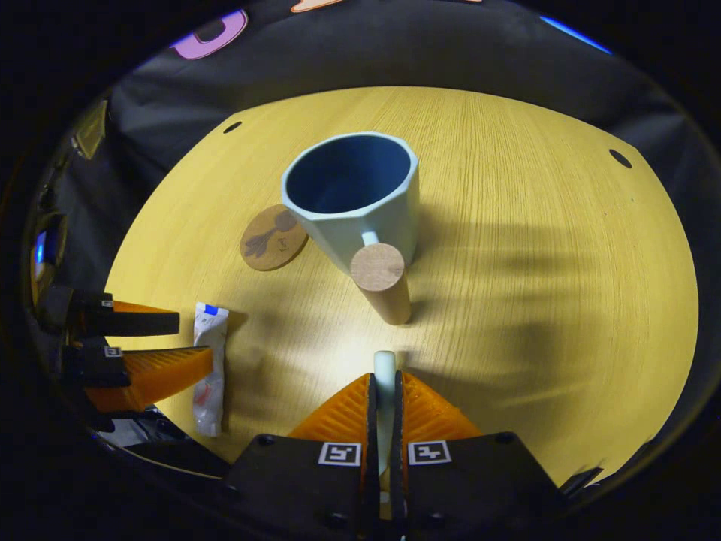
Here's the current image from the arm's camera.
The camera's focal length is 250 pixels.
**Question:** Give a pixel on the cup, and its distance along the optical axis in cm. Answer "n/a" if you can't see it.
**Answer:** 353,196, 16 cm

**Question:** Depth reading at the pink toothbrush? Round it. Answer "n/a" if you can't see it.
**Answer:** n/a

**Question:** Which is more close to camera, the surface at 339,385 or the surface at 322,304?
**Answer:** The surface at 339,385

